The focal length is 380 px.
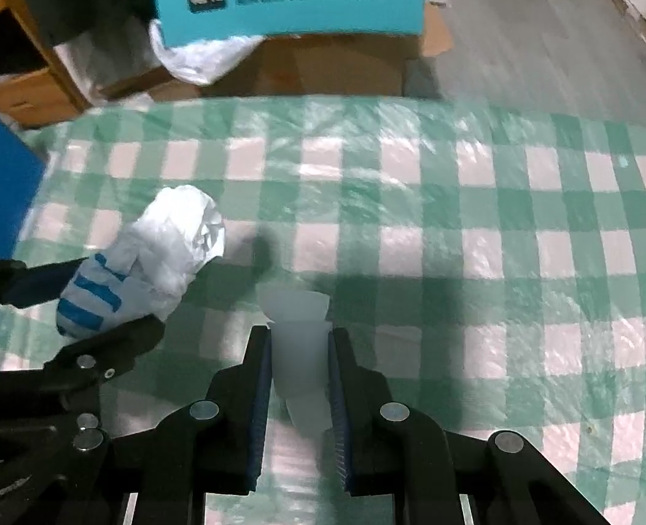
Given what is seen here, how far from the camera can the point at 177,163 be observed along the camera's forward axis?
0.957 feet

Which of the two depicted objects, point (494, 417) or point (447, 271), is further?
point (447, 271)

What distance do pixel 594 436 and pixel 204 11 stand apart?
59.1 centimetres

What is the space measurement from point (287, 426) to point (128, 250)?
148 mm

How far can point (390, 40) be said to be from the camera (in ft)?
1.46

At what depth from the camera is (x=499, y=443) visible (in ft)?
0.22

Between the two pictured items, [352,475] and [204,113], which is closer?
[352,475]

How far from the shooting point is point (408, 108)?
0.28 m

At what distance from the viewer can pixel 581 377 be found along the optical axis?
21.1 cm

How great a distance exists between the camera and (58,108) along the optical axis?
75.4cm

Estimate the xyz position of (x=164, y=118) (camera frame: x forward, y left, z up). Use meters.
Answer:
(0.298, 0.139, 0.128)

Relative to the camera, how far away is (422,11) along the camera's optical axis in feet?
1.26

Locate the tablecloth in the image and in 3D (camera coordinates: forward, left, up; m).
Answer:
(499, 217), at (0.258, -0.131, 0.032)

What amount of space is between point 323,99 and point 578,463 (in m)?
0.33

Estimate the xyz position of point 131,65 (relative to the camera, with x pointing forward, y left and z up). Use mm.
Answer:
(697, 430, 446)

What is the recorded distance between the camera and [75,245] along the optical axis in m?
0.27

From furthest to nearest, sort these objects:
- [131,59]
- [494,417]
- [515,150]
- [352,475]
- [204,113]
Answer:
[131,59]
[204,113]
[515,150]
[494,417]
[352,475]

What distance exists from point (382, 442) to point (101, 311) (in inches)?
4.73
